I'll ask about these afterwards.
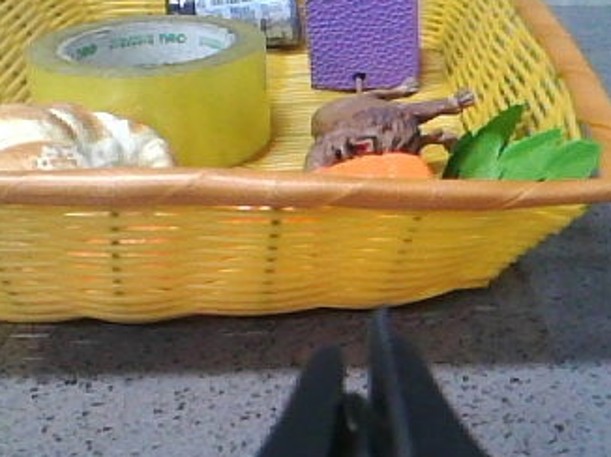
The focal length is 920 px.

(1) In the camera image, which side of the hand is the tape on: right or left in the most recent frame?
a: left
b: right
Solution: a
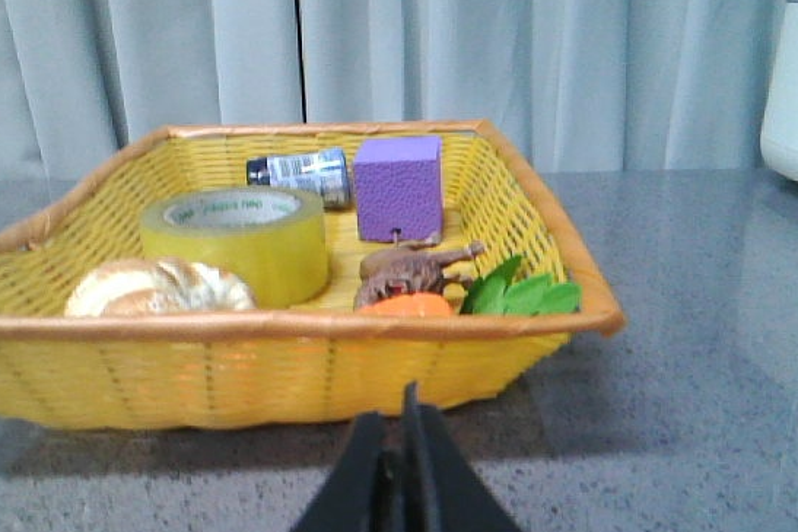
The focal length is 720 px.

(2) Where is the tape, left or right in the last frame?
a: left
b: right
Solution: a
